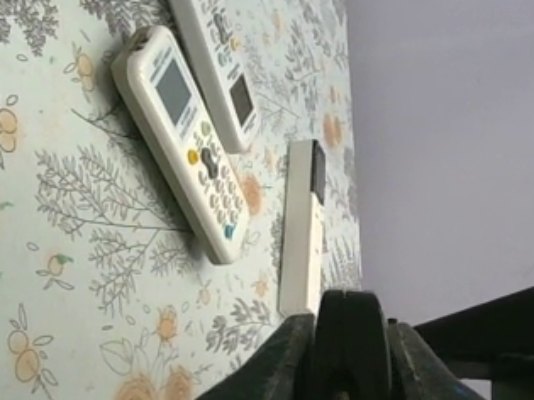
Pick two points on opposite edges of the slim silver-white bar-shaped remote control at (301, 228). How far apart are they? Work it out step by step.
Physical span ~ 3.3 cm
Opposite edges: (282, 228), (323, 229)
Span in pixels = sqrt((323 - 282)**2 + (229 - 228)**2) = 41 px
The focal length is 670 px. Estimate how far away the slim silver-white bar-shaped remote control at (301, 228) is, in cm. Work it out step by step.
Depth = focal length * physical span / span in pixels = 670 * 3.3 / 41 = 53.9 cm
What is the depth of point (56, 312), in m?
0.265
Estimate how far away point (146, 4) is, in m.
0.352
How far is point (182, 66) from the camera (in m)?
0.338
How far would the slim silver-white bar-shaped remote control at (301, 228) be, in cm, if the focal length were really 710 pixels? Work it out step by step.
Depth = focal length * physical span / span in pixels = 710 * 3.3 / 41 = 57.1 cm
